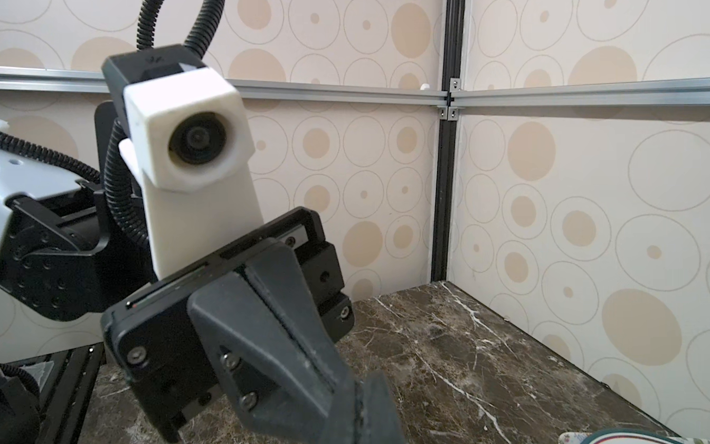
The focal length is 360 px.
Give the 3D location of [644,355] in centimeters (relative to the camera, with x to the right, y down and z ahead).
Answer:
(43.7, 18.6, 53.9)

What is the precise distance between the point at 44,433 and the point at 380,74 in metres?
0.76

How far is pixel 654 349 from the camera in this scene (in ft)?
1.72

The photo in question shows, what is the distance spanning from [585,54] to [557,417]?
517mm

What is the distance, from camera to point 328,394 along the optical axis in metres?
0.11

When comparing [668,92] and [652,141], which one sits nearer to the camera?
[668,92]

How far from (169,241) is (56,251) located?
12.5cm

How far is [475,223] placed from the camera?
2.692 ft

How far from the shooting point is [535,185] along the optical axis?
0.67 metres

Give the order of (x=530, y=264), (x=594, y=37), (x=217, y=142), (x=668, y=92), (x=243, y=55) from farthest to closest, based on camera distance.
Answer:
(x=530, y=264), (x=243, y=55), (x=594, y=37), (x=668, y=92), (x=217, y=142)

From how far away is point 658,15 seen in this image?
454mm

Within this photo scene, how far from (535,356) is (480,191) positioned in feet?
1.09

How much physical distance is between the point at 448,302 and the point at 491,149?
327 millimetres

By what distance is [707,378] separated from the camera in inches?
18.68

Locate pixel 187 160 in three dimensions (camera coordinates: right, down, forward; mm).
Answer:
(-57, -20, 122)

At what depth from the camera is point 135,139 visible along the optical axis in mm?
116

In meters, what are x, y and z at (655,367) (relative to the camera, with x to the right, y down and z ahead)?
(0.443, 0.198, 0.527)

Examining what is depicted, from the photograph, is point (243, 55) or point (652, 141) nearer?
point (652, 141)

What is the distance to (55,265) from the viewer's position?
0.707 ft

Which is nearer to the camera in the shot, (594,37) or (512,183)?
(594,37)

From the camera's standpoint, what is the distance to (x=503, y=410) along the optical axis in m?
0.52

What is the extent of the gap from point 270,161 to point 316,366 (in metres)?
0.61

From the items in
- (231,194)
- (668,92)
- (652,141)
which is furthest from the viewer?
(652,141)
